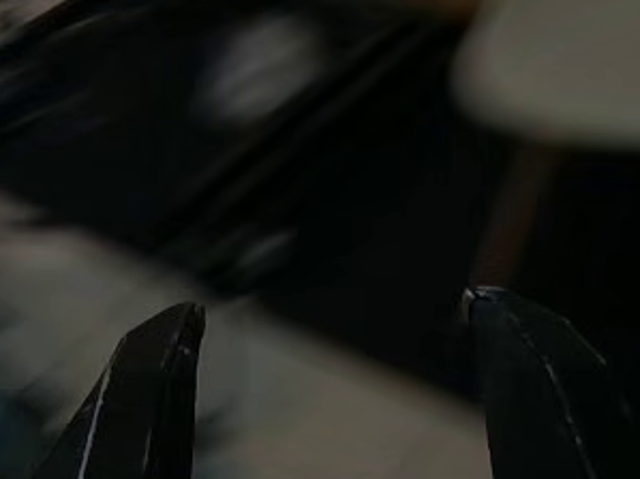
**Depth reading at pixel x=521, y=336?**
3.8 inches.

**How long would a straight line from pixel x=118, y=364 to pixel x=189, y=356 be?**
Straight line: 0.3 inches.

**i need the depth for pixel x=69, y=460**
About 3.2 inches.

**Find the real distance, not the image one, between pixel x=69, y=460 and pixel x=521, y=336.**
I get 1.9 inches.

